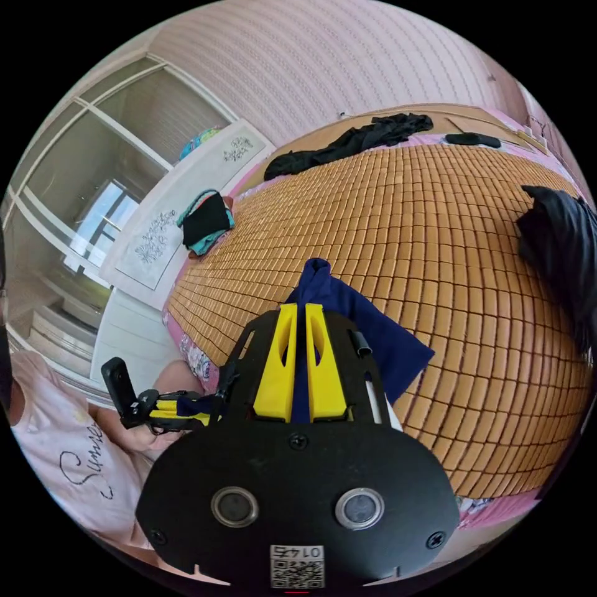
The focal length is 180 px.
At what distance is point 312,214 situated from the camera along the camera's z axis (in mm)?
427

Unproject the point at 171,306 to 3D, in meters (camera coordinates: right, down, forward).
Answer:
(-0.667, 0.012, 0.794)

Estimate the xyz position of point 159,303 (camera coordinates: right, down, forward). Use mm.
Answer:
(-895, -6, 933)

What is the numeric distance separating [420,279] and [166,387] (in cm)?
65.9

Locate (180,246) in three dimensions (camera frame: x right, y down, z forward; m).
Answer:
(-0.776, -0.384, 0.972)

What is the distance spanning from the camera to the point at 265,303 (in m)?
0.368

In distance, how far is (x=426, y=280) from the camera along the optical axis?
0.673 ft

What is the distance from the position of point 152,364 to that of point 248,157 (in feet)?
6.086

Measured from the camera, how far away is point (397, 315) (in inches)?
8.27

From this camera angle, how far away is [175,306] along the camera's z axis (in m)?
0.760

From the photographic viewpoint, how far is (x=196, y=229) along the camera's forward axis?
66.1 cm

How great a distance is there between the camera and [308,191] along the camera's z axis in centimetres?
50.7

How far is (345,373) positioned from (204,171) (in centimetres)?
153.0

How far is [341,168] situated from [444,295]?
530 mm

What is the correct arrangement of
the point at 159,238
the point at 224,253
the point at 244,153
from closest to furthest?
the point at 224,253 → the point at 159,238 → the point at 244,153

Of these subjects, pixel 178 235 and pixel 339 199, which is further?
pixel 178 235

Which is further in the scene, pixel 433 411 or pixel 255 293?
pixel 255 293

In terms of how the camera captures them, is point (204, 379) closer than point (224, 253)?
Yes

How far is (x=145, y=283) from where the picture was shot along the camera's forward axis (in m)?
0.858

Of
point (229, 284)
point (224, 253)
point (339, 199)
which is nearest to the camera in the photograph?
point (339, 199)

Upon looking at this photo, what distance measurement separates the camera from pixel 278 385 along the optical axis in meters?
0.067

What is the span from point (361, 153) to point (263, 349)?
70.1 centimetres

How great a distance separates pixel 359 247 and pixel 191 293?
67.8cm
